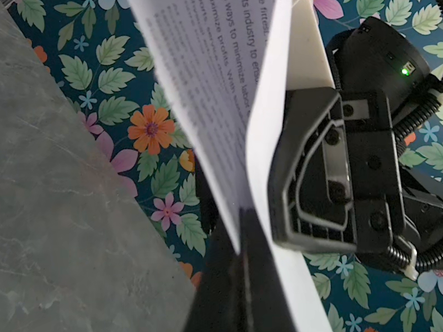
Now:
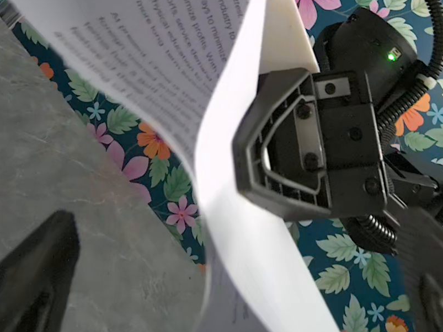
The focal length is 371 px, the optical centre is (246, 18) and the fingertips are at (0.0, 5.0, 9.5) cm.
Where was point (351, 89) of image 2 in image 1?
[370, 113]
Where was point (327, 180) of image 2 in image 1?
[354, 212]
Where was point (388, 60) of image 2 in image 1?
[401, 75]
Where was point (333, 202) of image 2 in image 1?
[358, 236]
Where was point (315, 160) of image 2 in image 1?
[342, 191]
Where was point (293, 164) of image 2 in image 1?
[319, 194]
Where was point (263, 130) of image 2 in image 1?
[297, 166]
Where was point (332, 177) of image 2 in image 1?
[356, 208]
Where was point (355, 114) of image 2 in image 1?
[374, 141]
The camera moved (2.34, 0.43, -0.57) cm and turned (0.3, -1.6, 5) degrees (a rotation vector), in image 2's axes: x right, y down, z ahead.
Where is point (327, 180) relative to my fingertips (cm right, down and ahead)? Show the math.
Match in image 1: (354, 212)
Lens distortion: small
Without the rotation = (354, 212) rotated by (-0.3, 1.6, -5) degrees = (382, 206)
Shift in x = 382 - 327 = 55 px
Pixels from centre = 382 - 246 = 136 px
Depth = (focal length * move right - pixels from centre * move ahead) / shift = (371 * 2.34 - 136 * (-0.57)) / 55 = (868.14 - (-77.52)) / 55 = 945.66 / 55 = 17.2 cm
Right of the camera ~ 3.8 cm
Down from the camera ~ 7.0 cm
From the fingertips = (right, down, depth) - fingertips = (3.8, 7.0, 17.2) - (0.0, 5.0, 9.5) = (3.8, 2.0, 7.7) cm
Is that point where the fingertips would close? no
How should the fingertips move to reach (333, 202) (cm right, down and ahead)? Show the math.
Match in image 1: (358, 236)
Lens distortion: small
Without the rotation = (358, 236) rotated by (-0.3, 1.6, -5) degrees = (389, 230)
Shift in x = 389 - 333 = 56 px
Pixels from centre = 389 - 246 = 143 px
Depth = (focal length * move right - pixels from centre * move ahead) / shift = (371 * 2.34 - 143 * (-0.57)) / 56 = (868.14 - (-81.51)) / 56 = 949.65 / 56 = 17.0 cm
Right of the camera ~ 4.0 cm
Down from the camera ~ 7.9 cm
From the fingertips = (right, down, depth) - fingertips = (4.0, 7.9, 17.0) - (0.0, 5.0, 9.5) = (4.0, 2.9, 7.5) cm
Is that point where the fingertips would close? no
